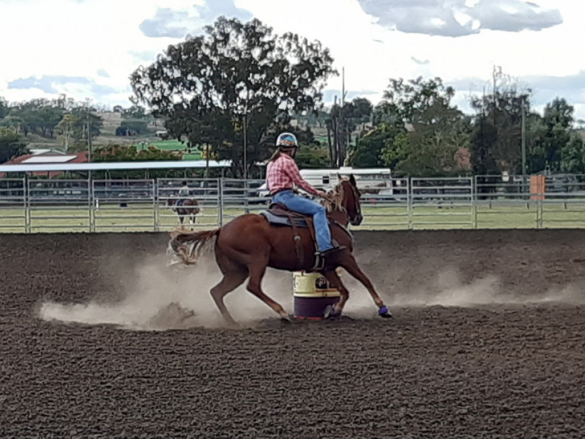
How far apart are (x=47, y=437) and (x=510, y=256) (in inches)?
509

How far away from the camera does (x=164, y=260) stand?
1697 centimetres

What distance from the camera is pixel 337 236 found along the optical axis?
9.62 meters

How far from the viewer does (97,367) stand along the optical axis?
7298 millimetres

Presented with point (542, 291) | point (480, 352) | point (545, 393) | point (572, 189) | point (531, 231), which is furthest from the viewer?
point (572, 189)

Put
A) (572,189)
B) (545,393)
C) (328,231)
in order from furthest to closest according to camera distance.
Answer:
(572,189) → (328,231) → (545,393)

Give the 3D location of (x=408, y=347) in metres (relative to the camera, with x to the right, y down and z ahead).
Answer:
(0.95, 1.04, 7.97)

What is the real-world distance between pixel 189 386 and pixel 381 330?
9.37ft

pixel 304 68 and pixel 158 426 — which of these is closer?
pixel 158 426

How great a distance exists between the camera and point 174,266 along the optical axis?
12.9 meters

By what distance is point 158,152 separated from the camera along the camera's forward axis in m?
79.3

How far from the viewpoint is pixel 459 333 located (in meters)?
8.68

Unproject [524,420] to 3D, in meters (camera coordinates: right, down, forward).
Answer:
(1.29, 1.11, 5.41)

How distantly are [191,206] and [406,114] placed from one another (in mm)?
52919

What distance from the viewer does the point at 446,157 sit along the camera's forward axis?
6443cm

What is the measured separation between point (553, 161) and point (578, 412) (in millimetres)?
62772

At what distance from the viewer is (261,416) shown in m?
5.61

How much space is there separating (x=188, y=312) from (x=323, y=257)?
1586 mm

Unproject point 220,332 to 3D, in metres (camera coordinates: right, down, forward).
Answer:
(-0.66, 1.04, 8.99)

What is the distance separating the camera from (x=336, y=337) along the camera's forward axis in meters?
8.58

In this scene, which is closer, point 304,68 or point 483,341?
point 483,341

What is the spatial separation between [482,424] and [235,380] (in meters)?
1.98

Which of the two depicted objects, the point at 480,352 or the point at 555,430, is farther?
the point at 480,352
